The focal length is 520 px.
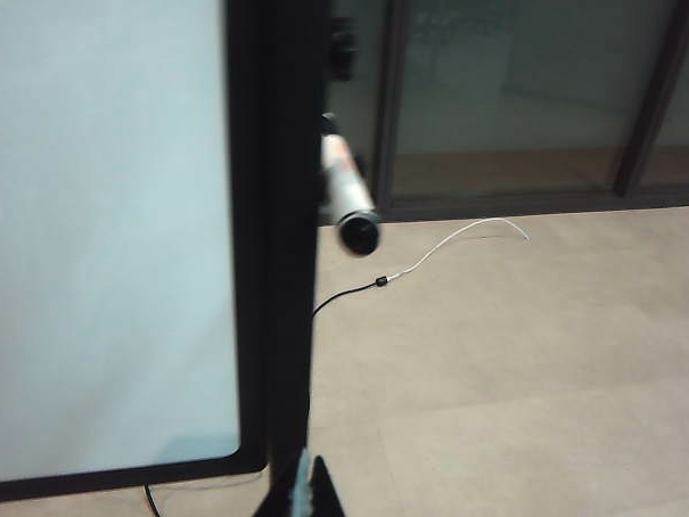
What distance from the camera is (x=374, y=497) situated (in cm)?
104.1

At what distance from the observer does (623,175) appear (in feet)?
6.98

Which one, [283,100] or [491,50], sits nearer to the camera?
[283,100]

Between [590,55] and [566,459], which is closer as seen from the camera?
[566,459]

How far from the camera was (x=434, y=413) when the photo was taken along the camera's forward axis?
1.24 meters

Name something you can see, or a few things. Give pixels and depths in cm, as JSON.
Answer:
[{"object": "marker pen", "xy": [346, 199], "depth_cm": 19.0}]

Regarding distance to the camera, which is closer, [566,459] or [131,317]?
[131,317]

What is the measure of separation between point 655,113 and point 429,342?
51.47 inches

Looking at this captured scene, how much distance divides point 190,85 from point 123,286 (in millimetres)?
94

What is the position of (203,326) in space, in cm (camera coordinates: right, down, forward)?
(-6.8, 3.3, 25.1)

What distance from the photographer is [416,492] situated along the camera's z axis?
1053 millimetres

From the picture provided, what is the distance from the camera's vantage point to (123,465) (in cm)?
28.8

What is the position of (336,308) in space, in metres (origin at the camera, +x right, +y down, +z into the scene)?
(-0.024, 0.153, 1.591)

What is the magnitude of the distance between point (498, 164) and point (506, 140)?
9.8cm

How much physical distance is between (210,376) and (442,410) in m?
1.08

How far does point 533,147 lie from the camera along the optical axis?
2.00 metres

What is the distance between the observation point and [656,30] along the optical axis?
5.916ft

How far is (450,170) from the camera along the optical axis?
6.546ft
